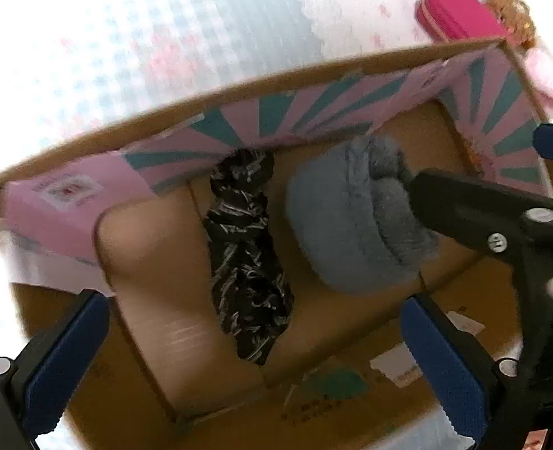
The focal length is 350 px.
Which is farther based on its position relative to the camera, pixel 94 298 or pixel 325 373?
pixel 325 373

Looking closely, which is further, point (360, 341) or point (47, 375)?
point (360, 341)

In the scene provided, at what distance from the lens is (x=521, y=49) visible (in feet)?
0.895

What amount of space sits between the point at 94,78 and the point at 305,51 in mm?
152

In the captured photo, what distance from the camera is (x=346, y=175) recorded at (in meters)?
0.172

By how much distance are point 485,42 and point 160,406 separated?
1.024ft

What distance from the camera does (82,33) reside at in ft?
0.643

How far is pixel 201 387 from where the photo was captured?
202 millimetres

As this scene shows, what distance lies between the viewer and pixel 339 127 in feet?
0.688

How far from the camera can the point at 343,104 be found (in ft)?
0.577

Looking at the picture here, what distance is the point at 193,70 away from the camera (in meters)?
0.212

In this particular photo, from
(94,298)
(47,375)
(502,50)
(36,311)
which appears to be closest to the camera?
(47,375)

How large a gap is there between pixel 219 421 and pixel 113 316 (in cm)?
9.2

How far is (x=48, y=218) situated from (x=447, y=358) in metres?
0.172

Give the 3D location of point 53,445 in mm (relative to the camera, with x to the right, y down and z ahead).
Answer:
(-159, 167, 176)

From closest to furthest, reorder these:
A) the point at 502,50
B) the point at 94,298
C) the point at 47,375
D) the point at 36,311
the point at 47,375
the point at 94,298
the point at 36,311
the point at 502,50

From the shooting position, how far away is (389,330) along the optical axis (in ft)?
0.698

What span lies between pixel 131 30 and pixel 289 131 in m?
0.141

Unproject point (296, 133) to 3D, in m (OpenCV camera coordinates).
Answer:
(0.012, -0.053, 0.196)

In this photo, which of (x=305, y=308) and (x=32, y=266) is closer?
(x=32, y=266)

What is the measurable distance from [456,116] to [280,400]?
24.4cm

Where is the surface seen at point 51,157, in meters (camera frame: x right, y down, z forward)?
(-0.090, -0.026, 0.116)

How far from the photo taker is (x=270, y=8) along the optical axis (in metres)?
0.224
